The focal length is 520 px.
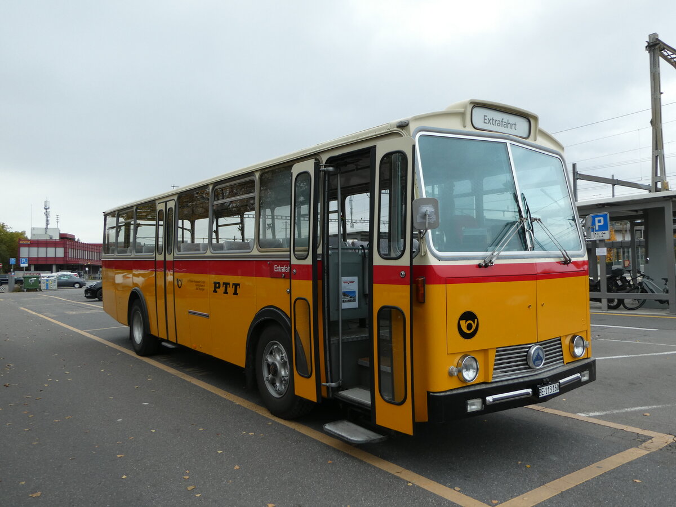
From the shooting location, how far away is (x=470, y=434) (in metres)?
5.09

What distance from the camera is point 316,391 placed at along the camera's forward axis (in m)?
4.95

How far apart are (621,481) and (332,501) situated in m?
2.18

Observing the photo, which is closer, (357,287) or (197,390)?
(357,287)

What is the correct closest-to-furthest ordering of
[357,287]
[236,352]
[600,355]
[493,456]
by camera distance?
[493,456] < [357,287] < [236,352] < [600,355]

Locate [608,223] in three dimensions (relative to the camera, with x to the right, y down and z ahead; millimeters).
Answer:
(7918, -867, 15281)

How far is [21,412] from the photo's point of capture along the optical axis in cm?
615

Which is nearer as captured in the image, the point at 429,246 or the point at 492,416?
the point at 429,246

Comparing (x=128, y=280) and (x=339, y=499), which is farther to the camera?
(x=128, y=280)

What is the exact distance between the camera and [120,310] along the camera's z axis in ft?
35.2

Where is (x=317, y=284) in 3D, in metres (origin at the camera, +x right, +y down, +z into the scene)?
(-0.20, 0.29, 4.95)

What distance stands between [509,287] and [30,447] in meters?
4.68

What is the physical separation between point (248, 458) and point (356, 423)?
102cm

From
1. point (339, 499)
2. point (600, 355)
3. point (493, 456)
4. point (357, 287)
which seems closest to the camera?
point (339, 499)

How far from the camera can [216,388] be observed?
7.12 meters

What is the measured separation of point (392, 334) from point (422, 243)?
0.78 m

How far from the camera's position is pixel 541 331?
4.48 m

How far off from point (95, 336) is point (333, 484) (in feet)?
34.5

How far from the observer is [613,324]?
1325cm

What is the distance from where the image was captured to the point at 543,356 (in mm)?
4426

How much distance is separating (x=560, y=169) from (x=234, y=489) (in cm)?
426

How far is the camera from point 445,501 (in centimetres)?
368

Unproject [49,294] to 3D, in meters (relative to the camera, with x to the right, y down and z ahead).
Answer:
(-19.69, 2.79, 35.62)
